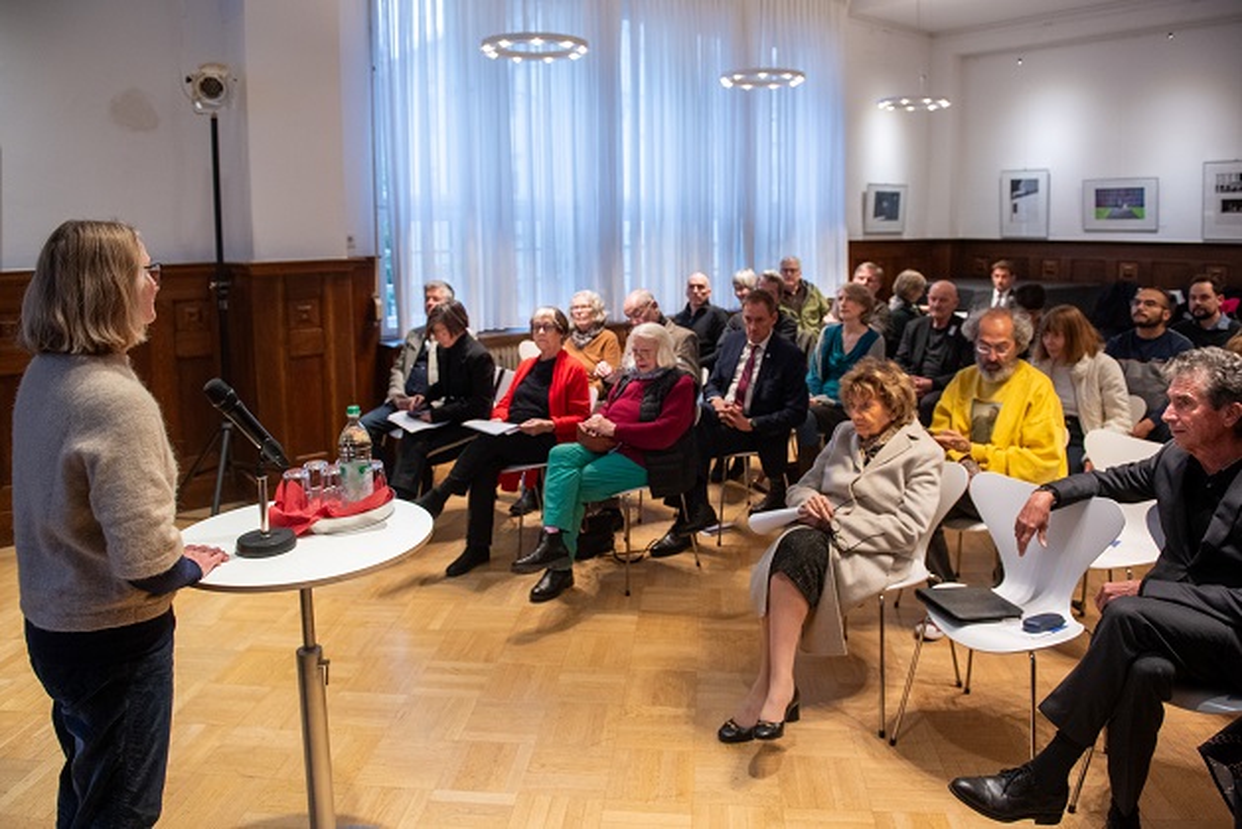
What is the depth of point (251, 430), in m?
2.439
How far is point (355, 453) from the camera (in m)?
2.732
